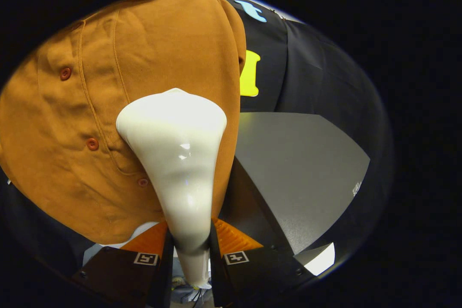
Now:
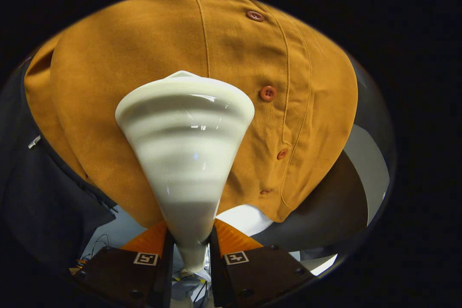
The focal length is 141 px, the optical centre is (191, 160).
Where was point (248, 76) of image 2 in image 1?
[74, 140]
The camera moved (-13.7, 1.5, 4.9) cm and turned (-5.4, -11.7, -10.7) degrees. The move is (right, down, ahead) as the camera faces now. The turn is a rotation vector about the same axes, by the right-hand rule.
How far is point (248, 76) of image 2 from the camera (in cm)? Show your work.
In image 1: (74, 140)
Lens distortion: too large to triangulate
Depth by eye ≈ 8.2 cm
